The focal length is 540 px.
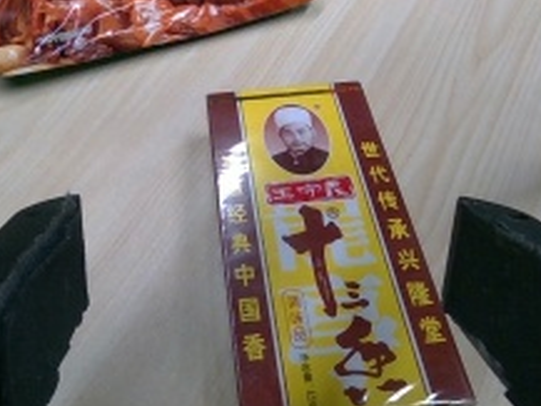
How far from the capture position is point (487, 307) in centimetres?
9.3

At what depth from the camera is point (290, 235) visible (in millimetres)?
164

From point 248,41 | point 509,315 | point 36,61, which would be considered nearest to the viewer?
point 509,315

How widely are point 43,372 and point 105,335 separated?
0.095 metres

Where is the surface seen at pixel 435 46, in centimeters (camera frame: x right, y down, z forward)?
(7.6, -7.4, 26.1)

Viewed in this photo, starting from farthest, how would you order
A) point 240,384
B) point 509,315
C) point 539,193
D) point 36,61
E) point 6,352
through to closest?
point 36,61
point 539,193
point 240,384
point 509,315
point 6,352

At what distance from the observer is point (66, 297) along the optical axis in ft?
0.279

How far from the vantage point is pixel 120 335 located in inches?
6.59

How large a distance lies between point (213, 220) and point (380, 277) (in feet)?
0.216

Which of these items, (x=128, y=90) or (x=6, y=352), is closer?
(x=6, y=352)

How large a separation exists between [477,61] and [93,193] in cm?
18.1

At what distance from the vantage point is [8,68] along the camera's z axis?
228 mm

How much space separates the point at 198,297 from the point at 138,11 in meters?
0.151

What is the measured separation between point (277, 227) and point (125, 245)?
58 mm

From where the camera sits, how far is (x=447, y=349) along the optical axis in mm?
145

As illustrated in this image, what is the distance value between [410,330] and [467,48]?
0.163 meters

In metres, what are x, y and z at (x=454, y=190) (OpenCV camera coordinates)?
(0.068, -0.005, 0.209)

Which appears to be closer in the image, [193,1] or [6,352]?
[6,352]

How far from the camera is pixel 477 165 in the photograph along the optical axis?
21.7 cm

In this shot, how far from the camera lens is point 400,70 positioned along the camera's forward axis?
248 mm

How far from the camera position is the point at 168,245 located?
0.188 meters

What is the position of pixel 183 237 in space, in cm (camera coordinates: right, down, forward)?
(-3.1, 1.2, 19.0)

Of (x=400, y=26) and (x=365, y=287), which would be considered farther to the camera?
(x=400, y=26)
